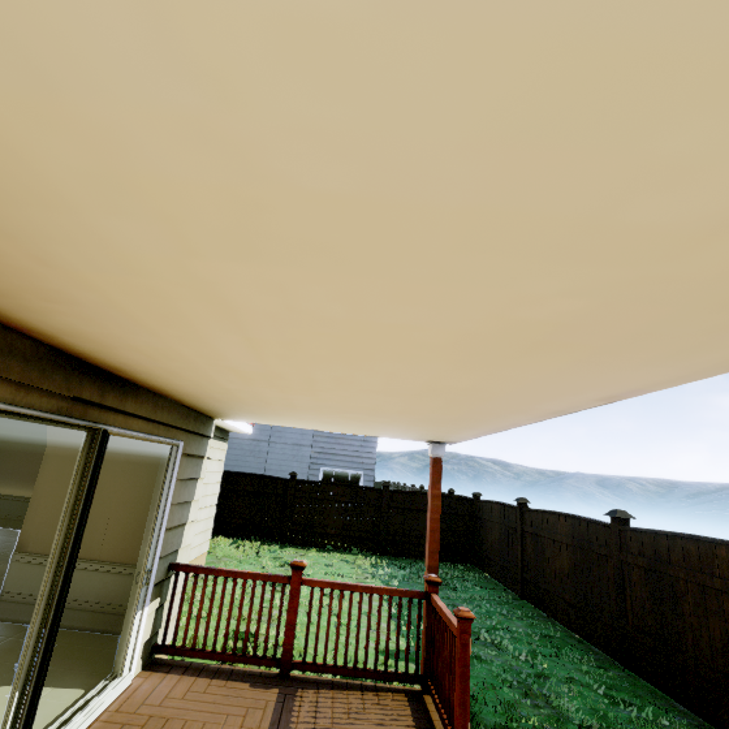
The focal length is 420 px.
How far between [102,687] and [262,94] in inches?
186

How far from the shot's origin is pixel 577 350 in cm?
155

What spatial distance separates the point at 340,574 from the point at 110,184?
36.1 ft

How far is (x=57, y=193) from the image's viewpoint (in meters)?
0.86

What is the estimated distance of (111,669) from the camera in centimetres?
393

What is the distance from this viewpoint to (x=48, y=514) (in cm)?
494

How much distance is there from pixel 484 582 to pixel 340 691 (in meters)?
8.58

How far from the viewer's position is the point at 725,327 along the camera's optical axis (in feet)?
4.08

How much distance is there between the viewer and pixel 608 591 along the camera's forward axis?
7.22 meters

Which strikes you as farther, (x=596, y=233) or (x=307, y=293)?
(x=307, y=293)

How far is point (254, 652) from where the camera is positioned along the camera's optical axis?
4.29 m

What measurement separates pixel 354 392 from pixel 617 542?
21.6 feet

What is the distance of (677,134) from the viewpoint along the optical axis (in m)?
0.61

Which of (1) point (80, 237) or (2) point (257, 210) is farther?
(1) point (80, 237)

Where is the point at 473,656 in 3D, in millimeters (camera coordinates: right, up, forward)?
(1572, -4257, 6365)

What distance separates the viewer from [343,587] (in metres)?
4.47

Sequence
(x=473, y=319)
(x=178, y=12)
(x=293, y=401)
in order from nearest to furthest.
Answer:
(x=178, y=12)
(x=473, y=319)
(x=293, y=401)

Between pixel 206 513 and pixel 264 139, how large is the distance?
976cm

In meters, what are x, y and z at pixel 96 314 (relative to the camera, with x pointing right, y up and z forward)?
(-1.09, 0.21, 1.64)

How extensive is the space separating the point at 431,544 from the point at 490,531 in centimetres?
862

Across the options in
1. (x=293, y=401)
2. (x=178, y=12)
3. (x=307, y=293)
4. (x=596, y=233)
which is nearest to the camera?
(x=178, y=12)

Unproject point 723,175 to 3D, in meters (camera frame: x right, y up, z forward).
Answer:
(0.57, 0.30, 0.68)

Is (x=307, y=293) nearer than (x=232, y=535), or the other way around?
(x=307, y=293)
